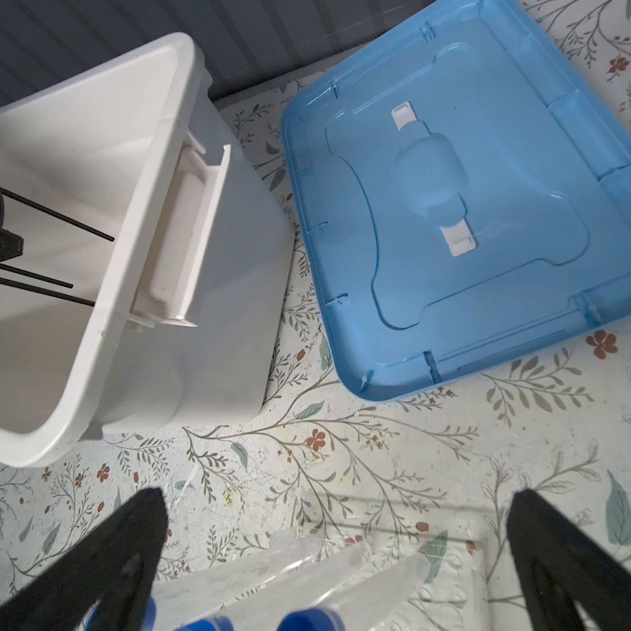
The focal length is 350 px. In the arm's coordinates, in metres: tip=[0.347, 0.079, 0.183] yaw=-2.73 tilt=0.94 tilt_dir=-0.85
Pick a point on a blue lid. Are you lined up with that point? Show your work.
Blue lid: at (494, 224)
Where the gripper would land if lowered vertically: (431, 484)
Gap right in the picture ≈ 0.069 m
Gap up in the picture ≈ 0.170 m
Picture right, in the arm's axes = (cos(yaw), sin(yaw)) = (cos(-2.73), sin(-2.73)) = (-0.916, -0.400)
Picture up, in the arm's axes = (-sin(yaw), cos(yaw)) = (0.400, -0.916)
Move = gap right × picture right + gap up × picture up = 0.069 × (-0.916, -0.400) + 0.170 × (0.400, -0.916) = (0.005, -0.183) m
Goal = tip + move = (0.347, 0.079) + (0.005, -0.183) = (0.352, -0.104) m
Distance to move = √(0.005² + (-0.183)²) = 0.183 m
Lined up (within 0.02 m)? 0.183 ≥ 0.02, so no
